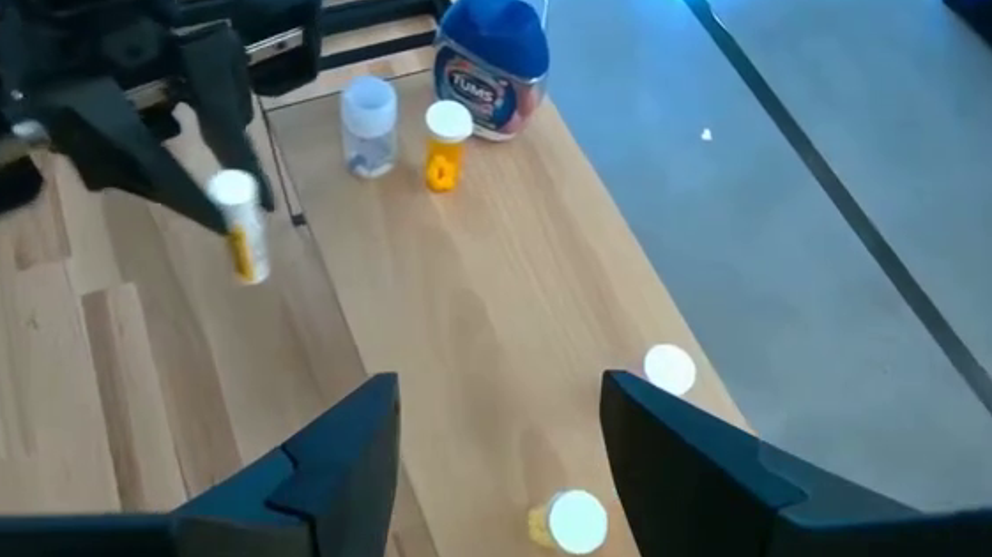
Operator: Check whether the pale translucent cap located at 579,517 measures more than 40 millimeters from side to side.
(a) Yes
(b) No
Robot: b
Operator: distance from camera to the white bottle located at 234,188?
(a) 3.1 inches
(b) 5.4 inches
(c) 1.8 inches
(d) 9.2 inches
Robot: d
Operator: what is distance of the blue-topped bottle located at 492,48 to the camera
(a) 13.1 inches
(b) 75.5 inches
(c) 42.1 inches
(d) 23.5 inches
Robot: a
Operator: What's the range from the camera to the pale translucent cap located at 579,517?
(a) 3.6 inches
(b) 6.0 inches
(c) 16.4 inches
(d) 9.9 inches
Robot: d
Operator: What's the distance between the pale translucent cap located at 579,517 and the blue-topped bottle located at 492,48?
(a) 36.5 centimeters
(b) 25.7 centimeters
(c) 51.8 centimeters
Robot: b
